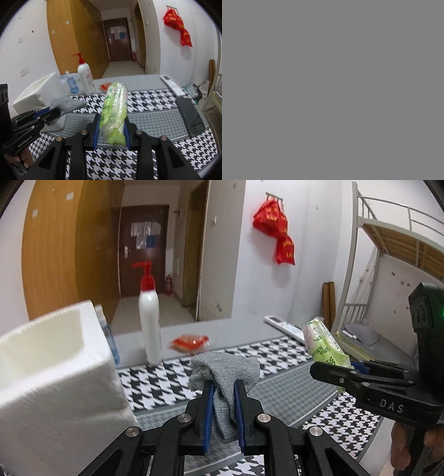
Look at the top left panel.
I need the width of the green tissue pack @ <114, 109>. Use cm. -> 3.3 centimeters
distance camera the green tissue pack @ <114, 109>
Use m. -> 0.102 meters
